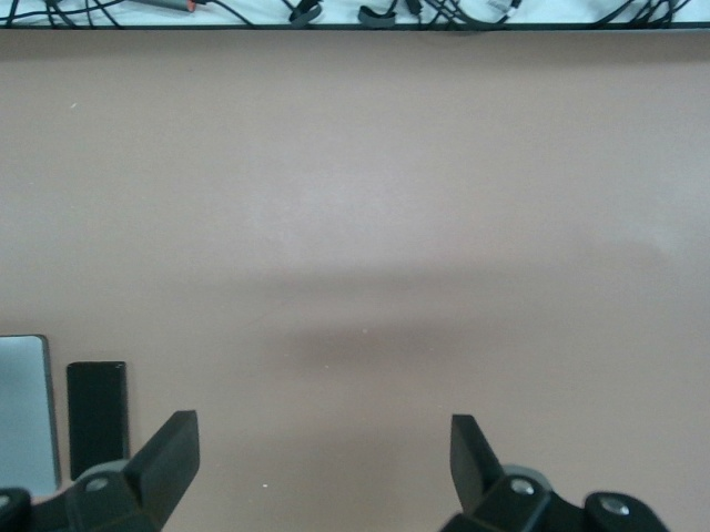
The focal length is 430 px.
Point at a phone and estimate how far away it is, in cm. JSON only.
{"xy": [97, 392], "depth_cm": 55.3}
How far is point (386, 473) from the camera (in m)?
0.578
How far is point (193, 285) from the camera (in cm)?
55.3
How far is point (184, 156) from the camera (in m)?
0.542
